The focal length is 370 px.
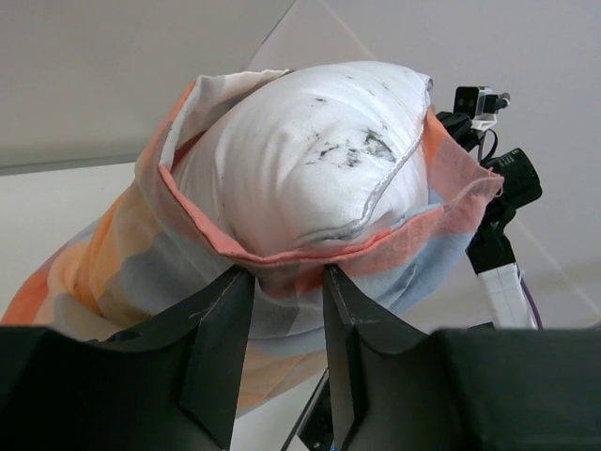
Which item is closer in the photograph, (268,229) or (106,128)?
(268,229)

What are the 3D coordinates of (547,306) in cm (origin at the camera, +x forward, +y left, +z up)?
(83.1, -56.1, -17.7)

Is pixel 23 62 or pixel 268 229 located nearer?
pixel 268 229

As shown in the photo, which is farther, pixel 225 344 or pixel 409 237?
pixel 409 237

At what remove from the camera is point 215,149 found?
0.155 metres

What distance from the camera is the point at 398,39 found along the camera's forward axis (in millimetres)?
810

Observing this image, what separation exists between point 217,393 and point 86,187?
0.802 meters

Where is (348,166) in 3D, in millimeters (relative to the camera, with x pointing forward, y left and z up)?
(143, -19, 24)

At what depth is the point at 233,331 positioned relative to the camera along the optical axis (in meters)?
0.107

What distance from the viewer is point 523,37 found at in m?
0.713

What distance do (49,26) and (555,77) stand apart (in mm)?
869

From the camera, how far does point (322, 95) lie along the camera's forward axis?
0.538ft

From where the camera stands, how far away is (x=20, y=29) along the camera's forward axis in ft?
1.583

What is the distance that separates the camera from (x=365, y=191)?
0.140m

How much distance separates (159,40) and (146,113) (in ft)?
0.684

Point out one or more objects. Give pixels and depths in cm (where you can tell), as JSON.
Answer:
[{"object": "pillowcase", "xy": [122, 272]}, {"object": "speckled pillow", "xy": [300, 160], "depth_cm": 14.3}]

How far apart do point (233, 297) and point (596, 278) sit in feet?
3.065

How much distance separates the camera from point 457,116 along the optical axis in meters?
0.462
